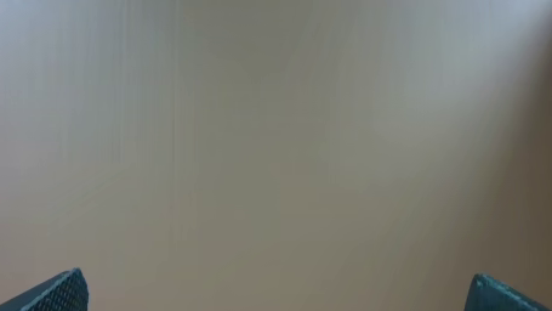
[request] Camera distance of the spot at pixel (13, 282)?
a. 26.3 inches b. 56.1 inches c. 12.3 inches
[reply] a. 26.3 inches
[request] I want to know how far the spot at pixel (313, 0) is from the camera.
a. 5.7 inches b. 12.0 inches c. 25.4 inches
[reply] c. 25.4 inches
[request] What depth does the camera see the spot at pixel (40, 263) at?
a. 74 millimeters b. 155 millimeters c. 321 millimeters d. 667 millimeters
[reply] d. 667 millimeters
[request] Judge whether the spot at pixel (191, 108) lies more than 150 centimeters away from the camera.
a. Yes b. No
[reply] b. No
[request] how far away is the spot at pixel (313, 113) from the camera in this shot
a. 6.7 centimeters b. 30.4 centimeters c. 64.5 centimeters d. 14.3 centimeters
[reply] c. 64.5 centimeters
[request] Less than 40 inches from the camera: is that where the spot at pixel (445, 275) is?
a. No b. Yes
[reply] b. Yes
